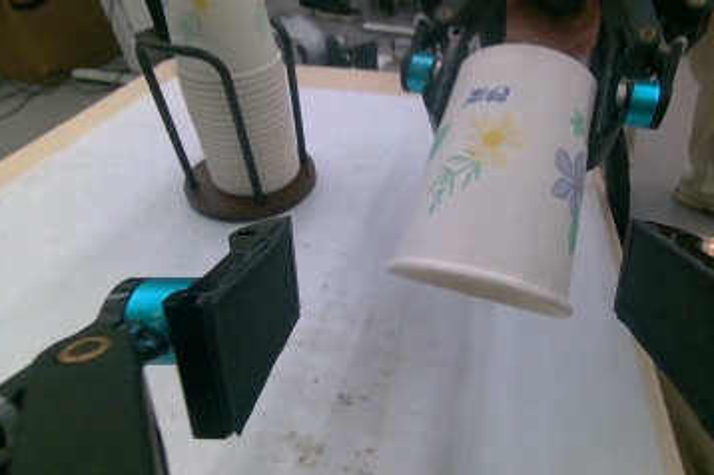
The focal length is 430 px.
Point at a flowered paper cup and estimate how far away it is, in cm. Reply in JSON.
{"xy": [491, 236], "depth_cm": 12.3}
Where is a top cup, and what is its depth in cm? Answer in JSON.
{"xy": [224, 26], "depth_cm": 26.6}
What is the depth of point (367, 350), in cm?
25.6
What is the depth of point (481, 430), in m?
0.22
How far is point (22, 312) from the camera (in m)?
0.27
